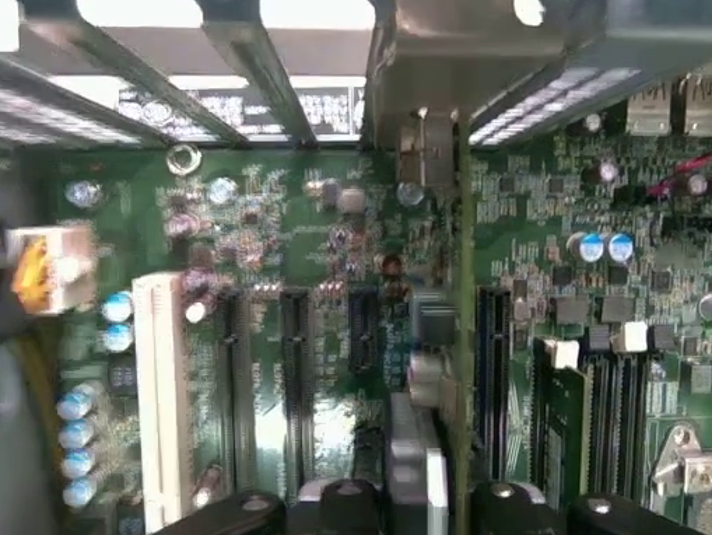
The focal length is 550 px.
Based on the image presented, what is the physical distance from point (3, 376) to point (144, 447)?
44mm

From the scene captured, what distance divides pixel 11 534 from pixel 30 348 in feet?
0.175

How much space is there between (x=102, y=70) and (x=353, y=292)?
0.328ft

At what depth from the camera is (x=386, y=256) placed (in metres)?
0.173

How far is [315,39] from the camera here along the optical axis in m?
0.076

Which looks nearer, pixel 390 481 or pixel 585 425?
pixel 390 481

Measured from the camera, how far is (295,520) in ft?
0.329

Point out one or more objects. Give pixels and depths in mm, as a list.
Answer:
- green motherboard (276,214): 173 mm
- gpu (431,395): 132 mm

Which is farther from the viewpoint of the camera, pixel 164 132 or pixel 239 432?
pixel 239 432

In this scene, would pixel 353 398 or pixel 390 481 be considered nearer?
pixel 390 481

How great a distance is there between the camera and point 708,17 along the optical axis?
2.49 inches

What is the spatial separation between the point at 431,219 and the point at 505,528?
0.101 metres

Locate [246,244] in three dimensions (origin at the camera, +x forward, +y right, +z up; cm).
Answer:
(17.3, -3.4, 0.7)

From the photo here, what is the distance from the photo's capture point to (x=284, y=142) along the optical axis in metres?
0.164

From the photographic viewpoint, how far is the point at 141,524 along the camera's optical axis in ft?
0.579

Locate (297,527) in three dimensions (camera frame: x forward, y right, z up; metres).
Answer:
(0.098, -0.010, -0.047)

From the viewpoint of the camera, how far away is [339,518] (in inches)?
3.73

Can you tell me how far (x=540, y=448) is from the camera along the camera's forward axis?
17.5cm
